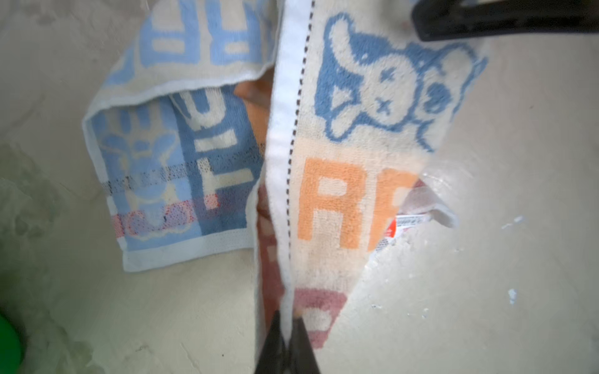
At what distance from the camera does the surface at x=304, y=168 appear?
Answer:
11.2 cm
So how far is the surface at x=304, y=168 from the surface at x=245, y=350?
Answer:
14.6 cm
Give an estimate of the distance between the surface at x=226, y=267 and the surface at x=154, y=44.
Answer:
14.8 cm
